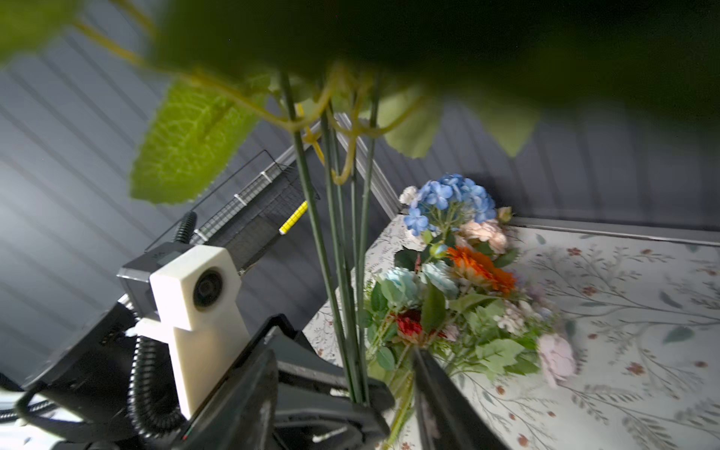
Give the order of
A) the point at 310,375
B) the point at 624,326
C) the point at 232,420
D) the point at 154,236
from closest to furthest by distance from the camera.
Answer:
the point at 232,420 < the point at 310,375 < the point at 624,326 < the point at 154,236

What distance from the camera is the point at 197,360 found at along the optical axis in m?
0.130

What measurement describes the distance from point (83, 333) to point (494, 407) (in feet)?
1.473

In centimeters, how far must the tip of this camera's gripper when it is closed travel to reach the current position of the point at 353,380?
2.8

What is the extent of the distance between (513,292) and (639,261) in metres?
0.191

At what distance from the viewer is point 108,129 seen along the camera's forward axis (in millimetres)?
532

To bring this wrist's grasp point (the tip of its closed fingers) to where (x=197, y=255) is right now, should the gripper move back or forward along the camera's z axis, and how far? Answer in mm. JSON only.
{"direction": "forward", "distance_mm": 31}

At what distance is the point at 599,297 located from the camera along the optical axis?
360mm

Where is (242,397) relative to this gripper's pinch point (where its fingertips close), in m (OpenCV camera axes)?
(-0.030, -0.005, -0.025)

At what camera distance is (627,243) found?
385 millimetres

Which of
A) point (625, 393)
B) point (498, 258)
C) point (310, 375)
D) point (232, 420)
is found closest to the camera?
point (232, 420)

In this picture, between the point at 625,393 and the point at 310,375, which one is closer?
the point at 310,375

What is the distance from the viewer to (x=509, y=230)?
1.742 feet

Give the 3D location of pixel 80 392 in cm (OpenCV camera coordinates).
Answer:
(-15.3, 9.2, 14.4)

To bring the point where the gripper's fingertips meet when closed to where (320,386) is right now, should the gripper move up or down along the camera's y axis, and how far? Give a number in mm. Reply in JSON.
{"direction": "down", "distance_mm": 33}

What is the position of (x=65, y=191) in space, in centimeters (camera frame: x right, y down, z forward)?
(-57.4, -5.6, 50.9)

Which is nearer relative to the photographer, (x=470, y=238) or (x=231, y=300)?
(x=231, y=300)

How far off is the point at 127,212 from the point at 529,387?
2.630 ft

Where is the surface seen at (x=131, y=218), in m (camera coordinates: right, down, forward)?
(-0.487, -0.006, 0.565)

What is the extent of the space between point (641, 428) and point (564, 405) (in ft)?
0.201

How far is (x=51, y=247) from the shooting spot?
1.659 ft

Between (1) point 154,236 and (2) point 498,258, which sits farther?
(1) point 154,236

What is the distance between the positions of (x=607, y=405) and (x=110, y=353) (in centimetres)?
47.8

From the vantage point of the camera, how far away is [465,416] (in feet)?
0.218

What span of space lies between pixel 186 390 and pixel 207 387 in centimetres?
1.4

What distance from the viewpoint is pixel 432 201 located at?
49.6cm

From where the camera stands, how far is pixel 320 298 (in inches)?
31.36
